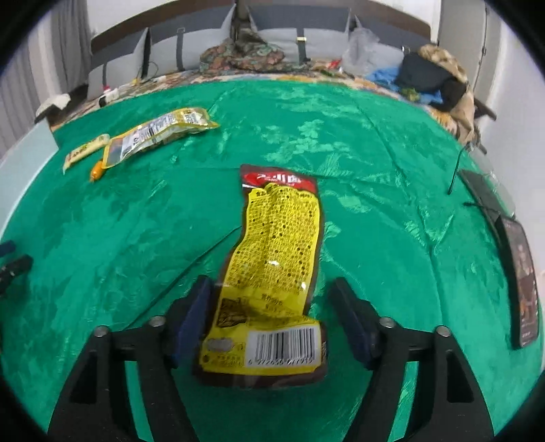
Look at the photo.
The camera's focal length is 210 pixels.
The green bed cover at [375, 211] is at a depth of 0.158 m.
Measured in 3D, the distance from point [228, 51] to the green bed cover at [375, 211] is 1.157 m.
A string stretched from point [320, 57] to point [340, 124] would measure 0.961 m.
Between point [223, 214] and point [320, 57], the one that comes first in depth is point [223, 214].
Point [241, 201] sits 0.164 m from the camera.
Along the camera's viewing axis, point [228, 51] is 0.812 m out.
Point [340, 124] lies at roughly 0.255 m from the camera.
